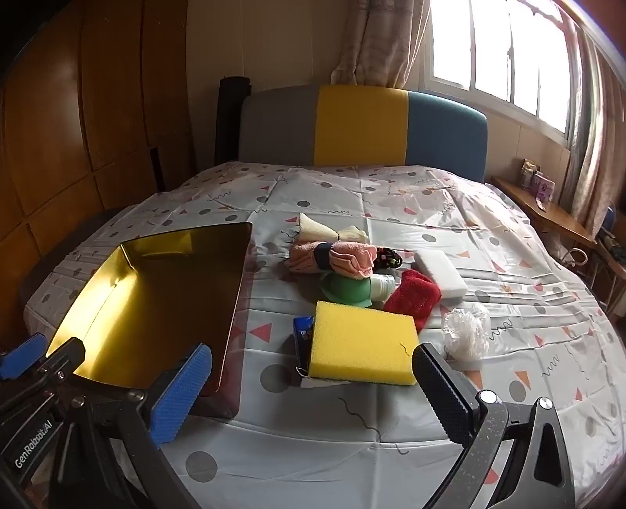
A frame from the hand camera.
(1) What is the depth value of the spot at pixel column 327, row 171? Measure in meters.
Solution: 0.858 m
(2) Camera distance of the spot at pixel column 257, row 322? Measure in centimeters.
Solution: 27.5 cm
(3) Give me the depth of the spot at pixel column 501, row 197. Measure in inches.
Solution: 27.3 in
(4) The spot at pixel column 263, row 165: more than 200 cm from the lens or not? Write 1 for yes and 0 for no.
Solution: 0
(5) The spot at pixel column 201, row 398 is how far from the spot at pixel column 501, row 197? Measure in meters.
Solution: 1.068 m
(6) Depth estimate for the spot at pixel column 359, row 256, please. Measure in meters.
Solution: 0.272 m
